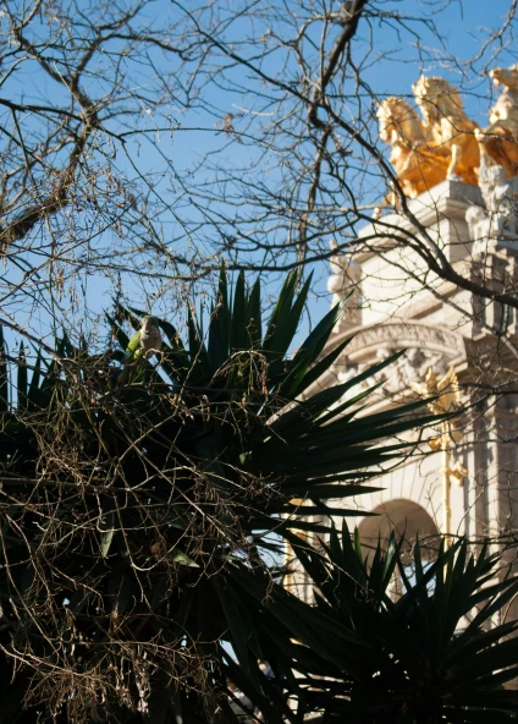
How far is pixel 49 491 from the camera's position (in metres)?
11.6

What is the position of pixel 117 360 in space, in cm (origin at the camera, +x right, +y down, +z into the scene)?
(-80, -1, 1377)

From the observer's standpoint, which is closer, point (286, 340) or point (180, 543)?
point (180, 543)

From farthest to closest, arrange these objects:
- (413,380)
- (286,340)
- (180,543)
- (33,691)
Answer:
(413,380) → (286,340) → (180,543) → (33,691)

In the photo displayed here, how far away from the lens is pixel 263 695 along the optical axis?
12277 mm

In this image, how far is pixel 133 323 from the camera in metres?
12.5

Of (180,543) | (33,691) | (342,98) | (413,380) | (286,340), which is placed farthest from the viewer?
(413,380)

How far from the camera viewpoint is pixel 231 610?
38.5 ft

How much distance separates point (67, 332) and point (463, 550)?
402cm

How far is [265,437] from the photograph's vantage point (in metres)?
13.2

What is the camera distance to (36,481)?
9.61m

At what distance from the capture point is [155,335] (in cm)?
1140

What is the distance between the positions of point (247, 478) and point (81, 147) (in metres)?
1.83

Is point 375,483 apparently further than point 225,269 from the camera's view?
Yes

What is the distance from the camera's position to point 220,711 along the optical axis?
12109mm

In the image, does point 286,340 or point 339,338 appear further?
point 339,338

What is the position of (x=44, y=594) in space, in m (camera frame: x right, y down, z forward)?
(-1.01, 1.10, 11.41)

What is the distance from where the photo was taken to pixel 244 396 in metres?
10.2

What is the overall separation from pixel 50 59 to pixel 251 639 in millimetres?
3104

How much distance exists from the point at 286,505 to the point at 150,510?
1494 mm

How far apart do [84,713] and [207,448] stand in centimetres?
283

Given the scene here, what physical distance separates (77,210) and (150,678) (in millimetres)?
2487

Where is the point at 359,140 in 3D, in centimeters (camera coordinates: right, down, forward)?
(70, -153, 1669)
